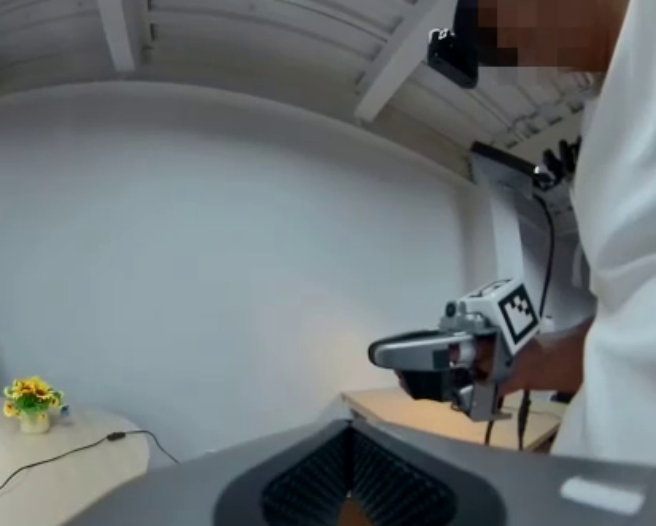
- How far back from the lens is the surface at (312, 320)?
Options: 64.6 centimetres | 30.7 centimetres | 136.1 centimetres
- 136.1 centimetres
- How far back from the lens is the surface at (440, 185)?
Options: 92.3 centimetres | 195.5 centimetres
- 195.5 centimetres
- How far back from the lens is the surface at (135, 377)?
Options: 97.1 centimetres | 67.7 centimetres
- 97.1 centimetres
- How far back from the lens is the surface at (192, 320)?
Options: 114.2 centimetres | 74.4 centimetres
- 114.2 centimetres
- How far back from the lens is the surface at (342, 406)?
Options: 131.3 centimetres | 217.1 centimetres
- 131.3 centimetres
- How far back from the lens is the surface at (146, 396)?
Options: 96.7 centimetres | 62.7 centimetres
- 96.7 centimetres
